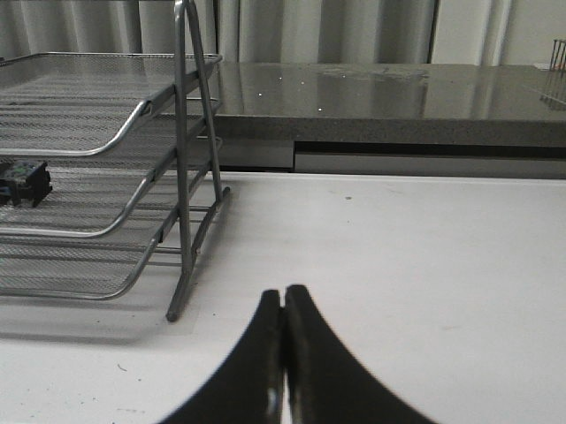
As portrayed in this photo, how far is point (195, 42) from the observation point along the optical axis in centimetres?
44.6

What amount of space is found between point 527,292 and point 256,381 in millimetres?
433

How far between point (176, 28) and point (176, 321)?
0.259 meters

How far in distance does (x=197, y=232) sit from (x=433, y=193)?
0.347 metres

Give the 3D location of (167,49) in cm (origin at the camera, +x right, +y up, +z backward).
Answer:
(-31.9, 43.3, -124.0)

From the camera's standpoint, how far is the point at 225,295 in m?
0.420

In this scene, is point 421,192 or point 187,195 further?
point 421,192

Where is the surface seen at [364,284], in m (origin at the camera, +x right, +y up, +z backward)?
(0.084, -0.083, -0.435)

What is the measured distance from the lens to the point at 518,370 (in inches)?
13.27

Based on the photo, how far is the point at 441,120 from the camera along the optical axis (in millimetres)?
640

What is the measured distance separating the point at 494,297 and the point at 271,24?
991 millimetres

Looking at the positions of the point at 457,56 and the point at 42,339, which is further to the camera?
the point at 457,56

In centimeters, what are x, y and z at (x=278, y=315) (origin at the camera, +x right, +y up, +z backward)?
(0.0, -2.5, -9.5)

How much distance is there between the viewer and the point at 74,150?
12.48 inches

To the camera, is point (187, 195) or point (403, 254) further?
point (403, 254)

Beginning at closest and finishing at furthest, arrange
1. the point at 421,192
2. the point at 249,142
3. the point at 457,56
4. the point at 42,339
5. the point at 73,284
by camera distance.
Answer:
the point at 42,339, the point at 73,284, the point at 421,192, the point at 249,142, the point at 457,56

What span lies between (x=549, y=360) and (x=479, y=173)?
389mm

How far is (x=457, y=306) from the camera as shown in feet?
1.333

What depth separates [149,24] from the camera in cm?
119.7

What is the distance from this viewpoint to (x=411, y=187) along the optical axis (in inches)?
25.51

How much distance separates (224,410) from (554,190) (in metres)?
0.712

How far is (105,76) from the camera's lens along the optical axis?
608mm

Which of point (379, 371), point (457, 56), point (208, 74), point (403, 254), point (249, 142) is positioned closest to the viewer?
point (379, 371)
